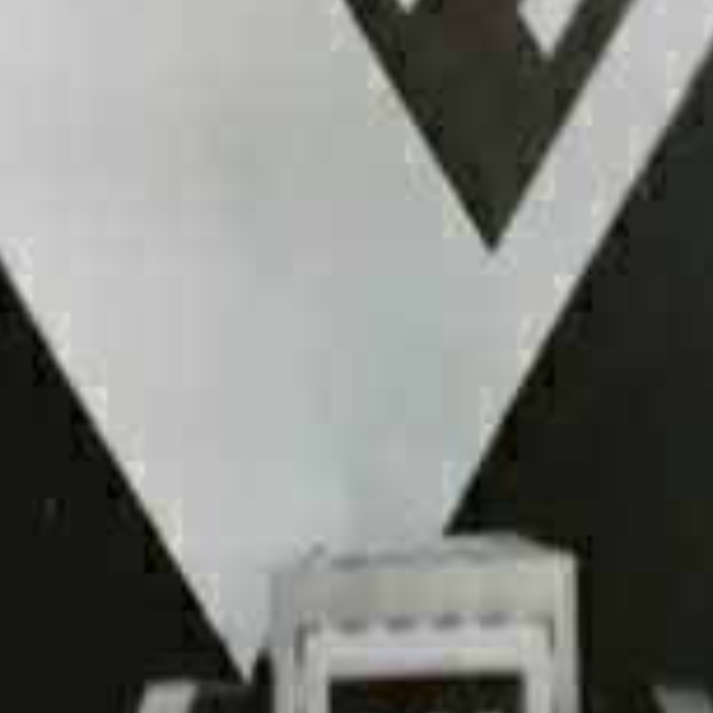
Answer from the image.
<question>What depth does the camera see point x=659, y=305 at? (in cm) Tell me briefly.</question>
<answer>It's about 11.0 centimeters away.</answer>
<question>Find the distance between point x=463, y=463 and point x=398, y=25. (in cm) Tell me briefly.</question>
<answer>That's roughly 3.9 centimeters.</answer>
<question>Could you estimate how far point x=631, y=235 is from the camera? (in cm) Tell me briefly.</question>
<answer>That's 11.0 centimeters.</answer>
